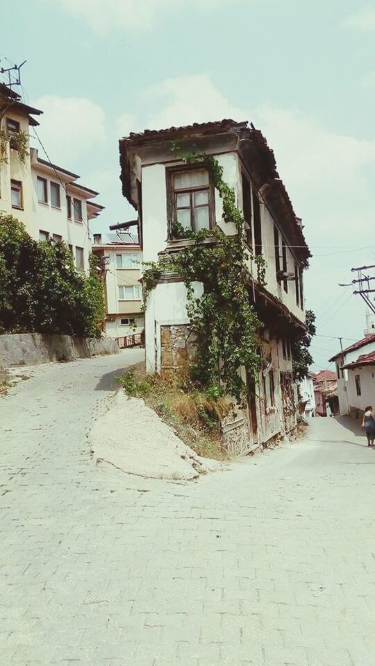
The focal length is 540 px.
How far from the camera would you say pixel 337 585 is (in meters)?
4.53

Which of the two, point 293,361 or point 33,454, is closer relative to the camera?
point 33,454

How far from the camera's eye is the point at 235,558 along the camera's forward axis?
500 cm

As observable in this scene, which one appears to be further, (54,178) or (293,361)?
(54,178)

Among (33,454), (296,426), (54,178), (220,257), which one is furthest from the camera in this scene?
(54,178)

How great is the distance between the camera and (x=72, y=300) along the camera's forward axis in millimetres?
24562

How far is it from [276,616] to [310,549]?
1.45 metres

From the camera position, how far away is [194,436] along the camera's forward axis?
10984 millimetres

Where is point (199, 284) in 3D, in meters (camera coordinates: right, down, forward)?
(0.29, -1.15, 12.96)

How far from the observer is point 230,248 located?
1278 centimetres

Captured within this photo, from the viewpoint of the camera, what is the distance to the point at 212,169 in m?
13.2

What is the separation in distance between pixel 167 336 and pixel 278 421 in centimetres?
778

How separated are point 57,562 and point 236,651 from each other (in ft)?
6.85

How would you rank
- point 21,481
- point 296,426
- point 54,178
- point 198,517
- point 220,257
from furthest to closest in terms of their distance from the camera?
point 54,178, point 296,426, point 220,257, point 21,481, point 198,517

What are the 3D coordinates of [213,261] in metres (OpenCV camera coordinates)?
(0.61, -1.66, 12.68)

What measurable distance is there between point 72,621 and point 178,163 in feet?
37.6

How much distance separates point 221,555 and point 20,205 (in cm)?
2665

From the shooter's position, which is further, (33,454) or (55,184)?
(55,184)

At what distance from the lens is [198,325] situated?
41.7 ft

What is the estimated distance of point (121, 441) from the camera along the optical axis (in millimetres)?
9320

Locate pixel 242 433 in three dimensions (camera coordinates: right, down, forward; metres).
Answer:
(1.37, 2.50, 13.47)

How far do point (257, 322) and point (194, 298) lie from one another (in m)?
1.65

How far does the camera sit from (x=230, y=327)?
12.5 meters
